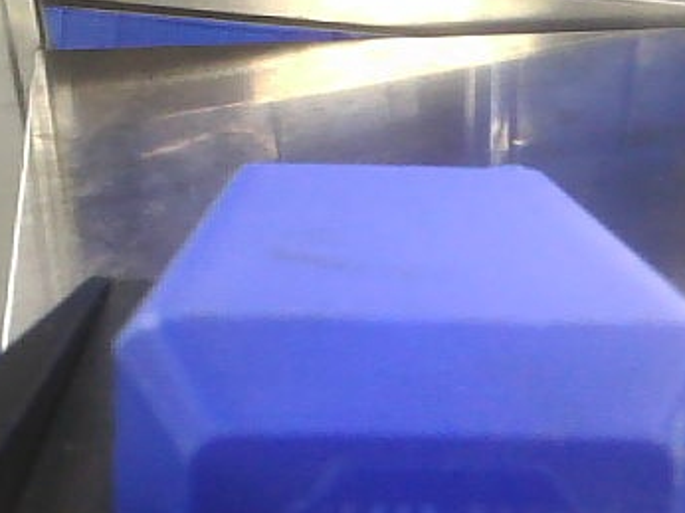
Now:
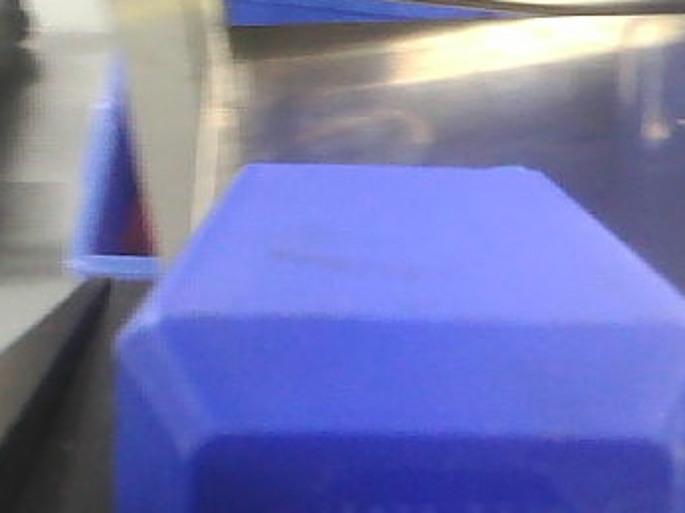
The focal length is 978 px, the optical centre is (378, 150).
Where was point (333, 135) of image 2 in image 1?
[166, 165]
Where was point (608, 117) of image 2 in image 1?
[455, 137]
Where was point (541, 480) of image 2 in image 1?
on the gripper
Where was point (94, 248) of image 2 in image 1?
out of view
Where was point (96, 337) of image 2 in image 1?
on the gripper
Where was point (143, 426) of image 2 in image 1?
on the gripper
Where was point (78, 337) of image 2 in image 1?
on the gripper
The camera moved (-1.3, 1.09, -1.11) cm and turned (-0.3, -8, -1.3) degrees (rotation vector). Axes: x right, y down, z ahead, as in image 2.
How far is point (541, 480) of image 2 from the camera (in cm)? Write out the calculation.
In image 1: it moves with the camera, so can't triangulate
Depth by eye ≈ 6.7 cm
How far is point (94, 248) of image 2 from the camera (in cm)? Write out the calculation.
In image 1: out of view, so can't triangulate
Depth by eye ≈ 81.0 cm
